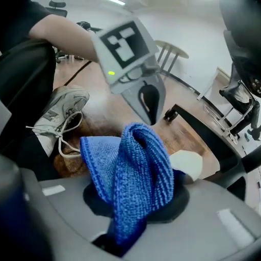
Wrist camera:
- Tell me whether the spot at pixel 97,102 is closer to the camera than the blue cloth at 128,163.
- no
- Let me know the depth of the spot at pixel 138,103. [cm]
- 15.1 cm
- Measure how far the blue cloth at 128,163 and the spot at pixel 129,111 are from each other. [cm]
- 29.7 cm
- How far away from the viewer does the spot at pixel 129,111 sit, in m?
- 0.338 m
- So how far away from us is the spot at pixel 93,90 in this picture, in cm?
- 38.2 cm
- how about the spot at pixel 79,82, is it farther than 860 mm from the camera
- no
